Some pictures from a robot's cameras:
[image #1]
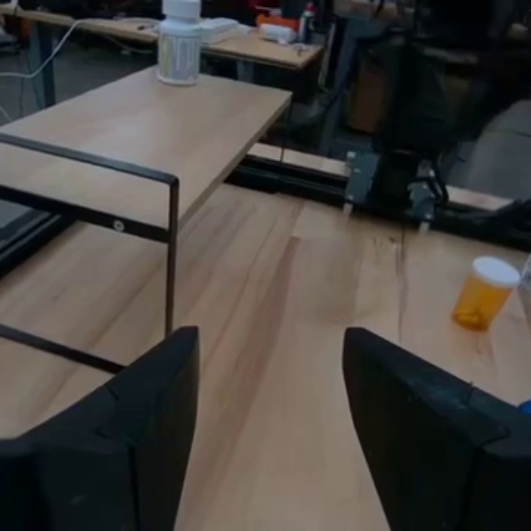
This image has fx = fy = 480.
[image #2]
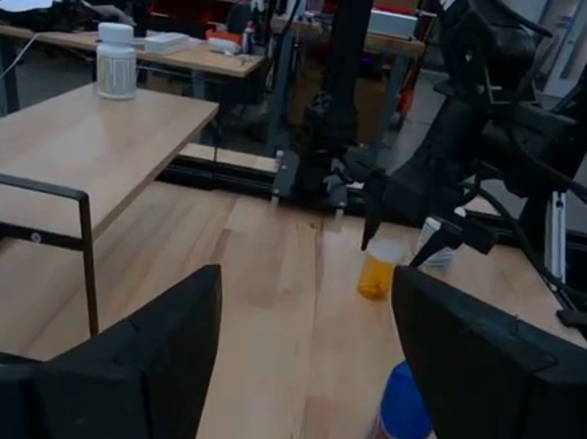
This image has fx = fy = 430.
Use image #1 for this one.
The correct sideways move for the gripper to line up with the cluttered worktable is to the right.
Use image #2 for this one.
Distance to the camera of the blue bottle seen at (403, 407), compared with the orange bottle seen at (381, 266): closer.
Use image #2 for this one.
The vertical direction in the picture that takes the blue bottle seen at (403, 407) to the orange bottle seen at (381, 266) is up.
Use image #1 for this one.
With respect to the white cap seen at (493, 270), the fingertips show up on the left side of the frame.
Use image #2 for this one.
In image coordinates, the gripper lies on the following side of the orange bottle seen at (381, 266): left.
